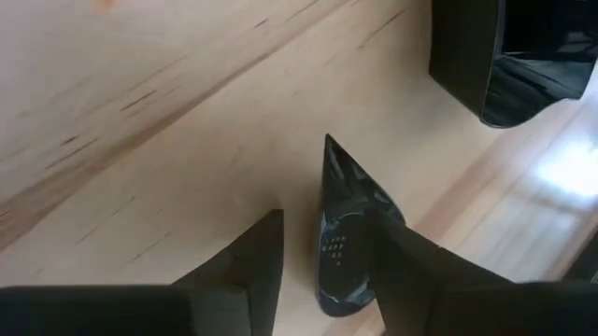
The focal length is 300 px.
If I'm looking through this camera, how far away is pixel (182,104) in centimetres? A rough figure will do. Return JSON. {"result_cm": 8}
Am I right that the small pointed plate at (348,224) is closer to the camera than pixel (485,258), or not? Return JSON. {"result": true}
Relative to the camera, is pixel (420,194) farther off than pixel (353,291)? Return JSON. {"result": true}
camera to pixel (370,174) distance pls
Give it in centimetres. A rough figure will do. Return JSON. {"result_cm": 13}
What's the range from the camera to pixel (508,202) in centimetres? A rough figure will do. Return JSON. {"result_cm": 21}
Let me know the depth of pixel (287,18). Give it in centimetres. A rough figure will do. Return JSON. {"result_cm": 9}
